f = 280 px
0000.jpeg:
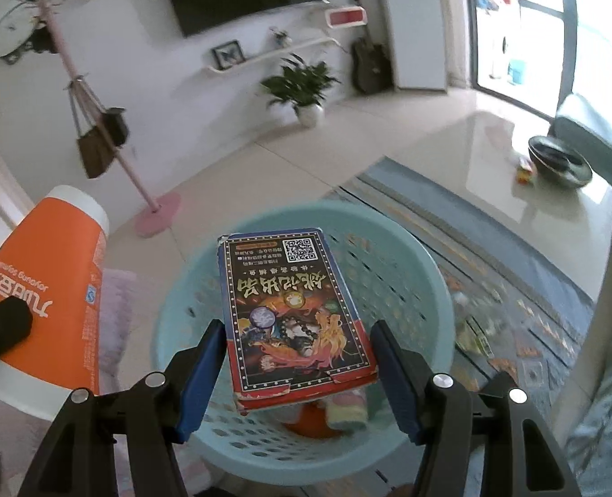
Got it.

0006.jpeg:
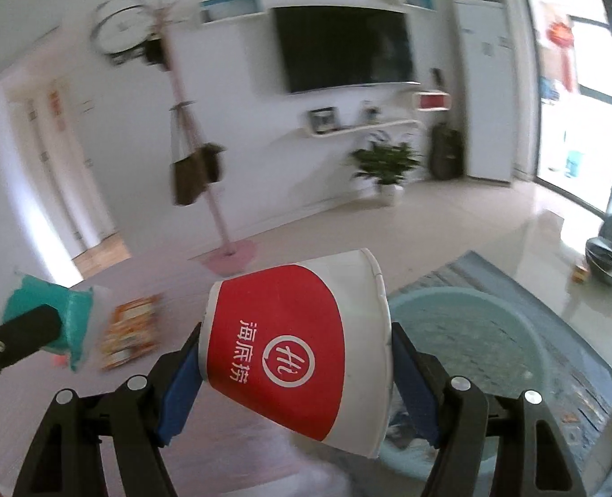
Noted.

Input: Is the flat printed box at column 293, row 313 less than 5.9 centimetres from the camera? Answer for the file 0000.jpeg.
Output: No.
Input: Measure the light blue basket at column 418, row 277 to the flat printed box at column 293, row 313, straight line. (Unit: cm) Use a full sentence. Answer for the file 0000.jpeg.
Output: From the light blue basket at column 418, row 277 to the flat printed box at column 293, row 313 it is 13.9 centimetres.
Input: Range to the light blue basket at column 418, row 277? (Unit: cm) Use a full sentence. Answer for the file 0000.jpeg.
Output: The depth of the light blue basket at column 418, row 277 is 21.6 centimetres.
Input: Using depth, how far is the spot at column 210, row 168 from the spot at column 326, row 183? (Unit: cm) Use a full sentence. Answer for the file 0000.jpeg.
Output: In the real scene, the spot at column 210, row 168 and the spot at column 326, row 183 are separated by 86.5 centimetres, point to point.
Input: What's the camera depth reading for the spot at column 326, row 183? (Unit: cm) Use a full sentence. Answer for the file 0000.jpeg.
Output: The spot at column 326, row 183 sits 135.0 centimetres from the camera.
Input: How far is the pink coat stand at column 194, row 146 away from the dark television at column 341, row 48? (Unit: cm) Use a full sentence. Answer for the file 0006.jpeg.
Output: From the pink coat stand at column 194, row 146 to the dark television at column 341, row 48 it is 114.4 centimetres.
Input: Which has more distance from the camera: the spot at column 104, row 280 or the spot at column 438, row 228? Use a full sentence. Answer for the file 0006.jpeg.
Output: As for the spot at column 438, row 228 and the spot at column 104, row 280, the farther away is the spot at column 438, row 228.
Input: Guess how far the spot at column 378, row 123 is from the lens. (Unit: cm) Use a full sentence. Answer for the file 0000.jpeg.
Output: The camera is separated from the spot at column 378, row 123 by 167.0 centimetres.
